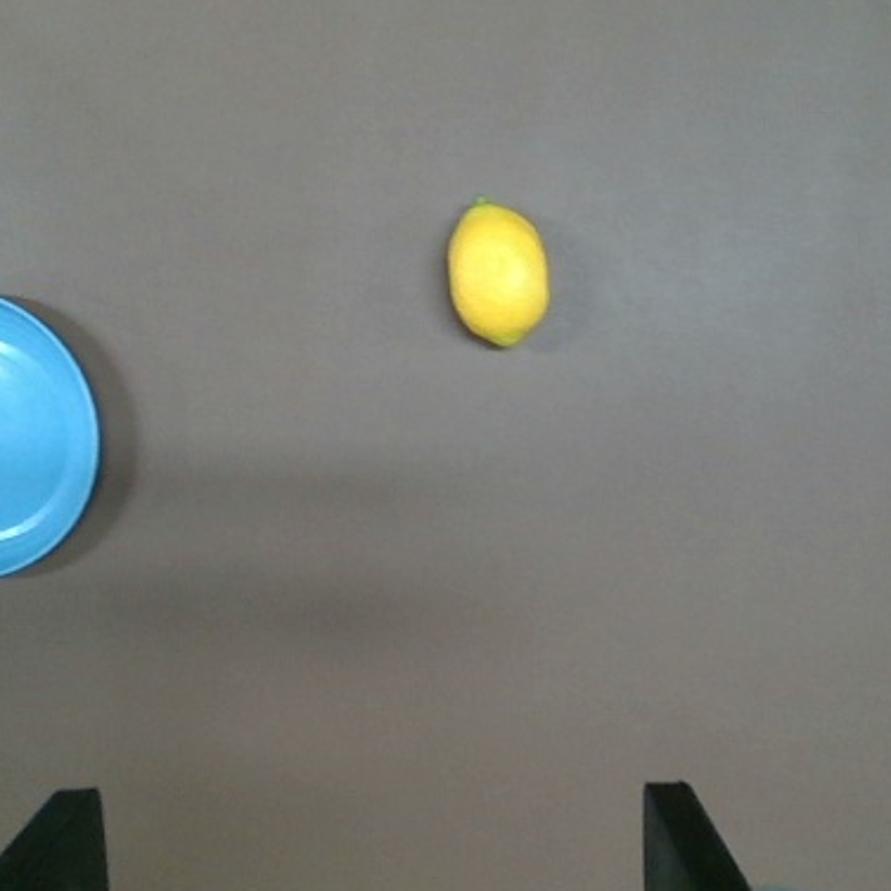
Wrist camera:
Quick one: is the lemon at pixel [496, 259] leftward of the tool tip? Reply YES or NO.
NO

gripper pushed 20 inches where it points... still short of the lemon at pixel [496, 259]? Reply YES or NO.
NO

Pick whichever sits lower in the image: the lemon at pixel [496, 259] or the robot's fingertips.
the robot's fingertips

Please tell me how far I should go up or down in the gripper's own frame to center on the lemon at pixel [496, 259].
5.4 inches up

